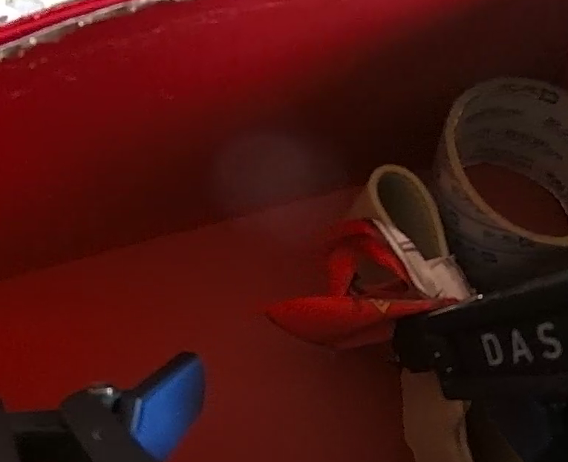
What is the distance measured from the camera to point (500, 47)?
0.197 metres

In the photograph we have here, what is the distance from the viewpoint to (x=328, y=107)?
0.204 metres

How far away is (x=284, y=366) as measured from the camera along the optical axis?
0.222 metres

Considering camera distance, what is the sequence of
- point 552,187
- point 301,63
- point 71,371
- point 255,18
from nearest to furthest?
point 255,18, point 301,63, point 71,371, point 552,187

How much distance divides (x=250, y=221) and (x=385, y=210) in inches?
2.72

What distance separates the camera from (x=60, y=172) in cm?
19.1

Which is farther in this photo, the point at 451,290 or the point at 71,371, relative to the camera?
the point at 71,371

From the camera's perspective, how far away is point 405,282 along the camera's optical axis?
17.7 centimetres

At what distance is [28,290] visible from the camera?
238 millimetres

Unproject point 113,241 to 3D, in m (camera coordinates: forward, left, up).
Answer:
(0.240, 0.076, -0.005)

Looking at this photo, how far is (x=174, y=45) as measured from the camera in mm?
158

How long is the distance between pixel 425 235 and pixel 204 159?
88 mm

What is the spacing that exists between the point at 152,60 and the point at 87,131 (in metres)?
0.036

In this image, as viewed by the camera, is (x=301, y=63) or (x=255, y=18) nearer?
(x=255, y=18)

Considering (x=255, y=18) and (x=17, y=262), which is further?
(x=17, y=262)

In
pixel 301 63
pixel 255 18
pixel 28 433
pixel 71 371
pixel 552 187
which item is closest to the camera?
pixel 28 433

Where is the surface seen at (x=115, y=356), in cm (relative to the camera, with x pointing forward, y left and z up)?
(22.5, 7.3, -5.3)

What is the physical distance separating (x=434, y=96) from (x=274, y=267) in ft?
0.328

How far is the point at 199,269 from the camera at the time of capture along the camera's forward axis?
9.58 inches

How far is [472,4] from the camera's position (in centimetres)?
17.4

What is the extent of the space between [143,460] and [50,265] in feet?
0.616

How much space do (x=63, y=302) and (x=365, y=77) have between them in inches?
6.38

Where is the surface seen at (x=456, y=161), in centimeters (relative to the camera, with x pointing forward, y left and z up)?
(19.1, -6.2, 2.5)
